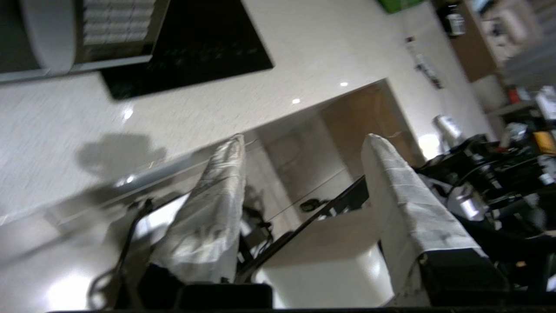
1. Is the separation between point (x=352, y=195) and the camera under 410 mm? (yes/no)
No.
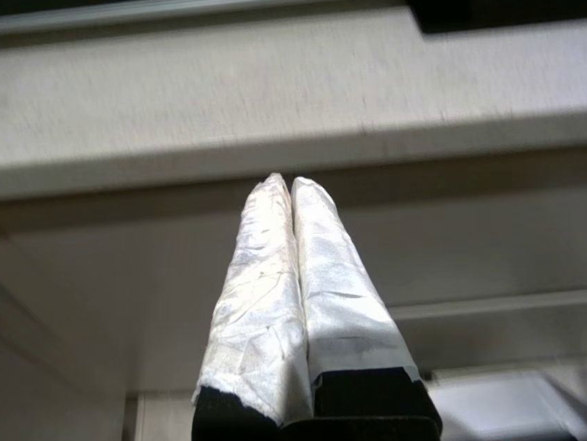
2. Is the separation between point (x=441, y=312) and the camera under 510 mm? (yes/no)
No.
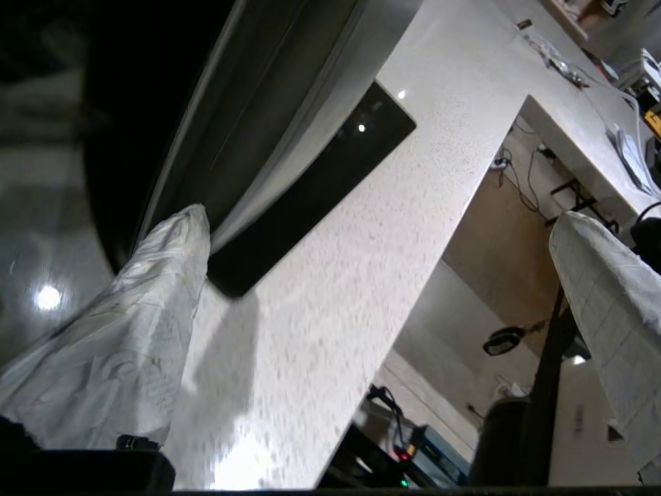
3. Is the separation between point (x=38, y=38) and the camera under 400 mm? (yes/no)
Yes.
